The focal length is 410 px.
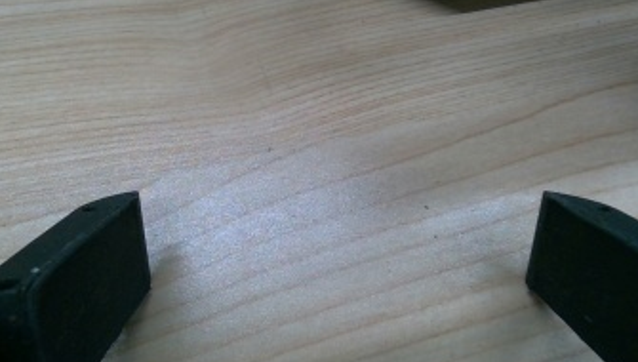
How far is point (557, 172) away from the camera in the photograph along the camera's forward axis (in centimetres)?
11.5

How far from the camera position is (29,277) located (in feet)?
0.174

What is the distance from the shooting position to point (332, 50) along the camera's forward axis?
0.434 ft

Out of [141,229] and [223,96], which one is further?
[223,96]

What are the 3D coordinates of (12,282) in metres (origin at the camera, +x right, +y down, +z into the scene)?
(-0.041, 0.014, 0.053)

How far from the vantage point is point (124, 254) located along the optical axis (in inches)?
2.93

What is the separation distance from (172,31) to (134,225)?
8.1 centimetres

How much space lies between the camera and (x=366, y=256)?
0.333 ft

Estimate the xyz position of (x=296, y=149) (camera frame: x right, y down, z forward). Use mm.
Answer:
(-7, -9, 115)

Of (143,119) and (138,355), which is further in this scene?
(143,119)

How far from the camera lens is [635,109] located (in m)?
0.126

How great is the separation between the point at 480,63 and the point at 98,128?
0.117 meters

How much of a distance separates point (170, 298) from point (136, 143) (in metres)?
0.045

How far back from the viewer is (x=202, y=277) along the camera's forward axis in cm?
9.7

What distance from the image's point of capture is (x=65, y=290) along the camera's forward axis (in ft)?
0.193

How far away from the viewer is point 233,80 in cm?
12.5

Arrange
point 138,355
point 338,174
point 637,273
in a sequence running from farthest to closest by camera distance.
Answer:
point 338,174 > point 138,355 > point 637,273

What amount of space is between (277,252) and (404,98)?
0.060 m

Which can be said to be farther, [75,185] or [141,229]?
[75,185]

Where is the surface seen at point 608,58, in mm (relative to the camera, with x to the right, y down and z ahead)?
(91, -39, 135)

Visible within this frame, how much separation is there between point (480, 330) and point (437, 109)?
0.062 metres

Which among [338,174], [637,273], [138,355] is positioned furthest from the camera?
[338,174]

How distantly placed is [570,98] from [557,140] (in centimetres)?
1.7
